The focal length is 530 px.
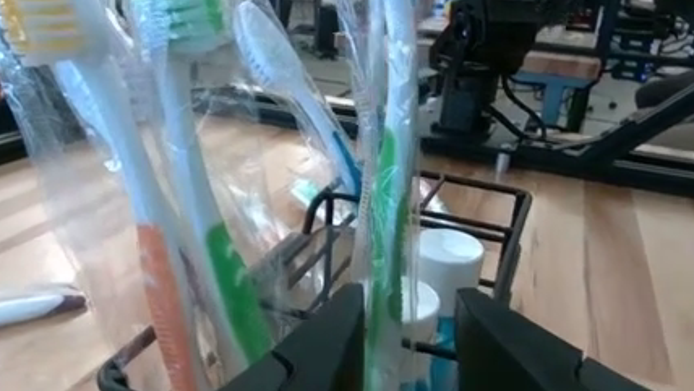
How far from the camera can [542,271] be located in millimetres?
355

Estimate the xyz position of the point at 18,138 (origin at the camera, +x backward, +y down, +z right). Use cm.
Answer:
(-49.5, -5.2, -30.4)

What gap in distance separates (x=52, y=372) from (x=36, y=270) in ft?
0.339

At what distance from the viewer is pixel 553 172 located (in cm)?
54.3

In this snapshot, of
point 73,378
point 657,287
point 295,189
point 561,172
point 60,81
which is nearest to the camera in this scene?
point 60,81

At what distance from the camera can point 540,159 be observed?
54.7cm

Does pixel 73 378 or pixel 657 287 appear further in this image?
pixel 657 287

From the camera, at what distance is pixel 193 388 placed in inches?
4.48

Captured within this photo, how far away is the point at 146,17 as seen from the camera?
10.5 centimetres

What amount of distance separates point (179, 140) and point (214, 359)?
49mm

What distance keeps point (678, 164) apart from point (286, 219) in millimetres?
411

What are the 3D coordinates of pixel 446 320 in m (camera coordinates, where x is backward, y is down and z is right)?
(-0.153, 0.037, 0.030)

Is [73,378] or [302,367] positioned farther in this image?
[73,378]

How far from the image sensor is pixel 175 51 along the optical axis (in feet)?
0.351

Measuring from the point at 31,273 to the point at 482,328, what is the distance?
12.60 inches

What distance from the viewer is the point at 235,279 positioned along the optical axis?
11.6 centimetres

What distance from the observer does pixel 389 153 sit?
11.0 centimetres

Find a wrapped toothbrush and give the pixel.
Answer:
[389,143]
